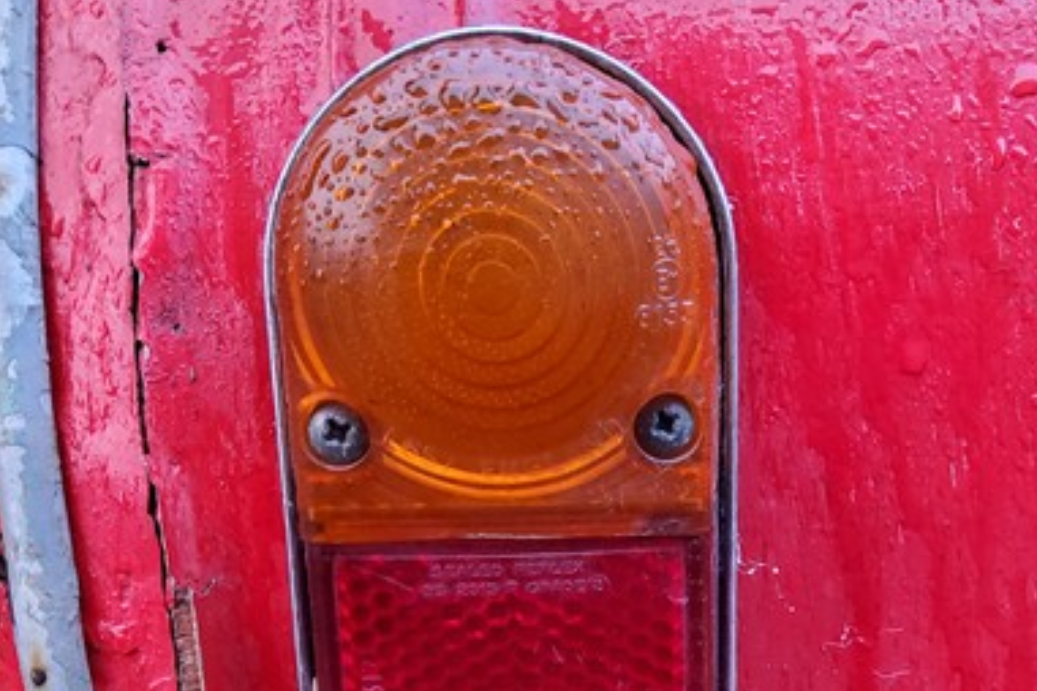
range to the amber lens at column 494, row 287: 31 centimeters
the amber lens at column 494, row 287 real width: 6 centimeters
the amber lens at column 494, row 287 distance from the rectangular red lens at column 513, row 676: 6 centimeters
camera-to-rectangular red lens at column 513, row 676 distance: 34 centimeters
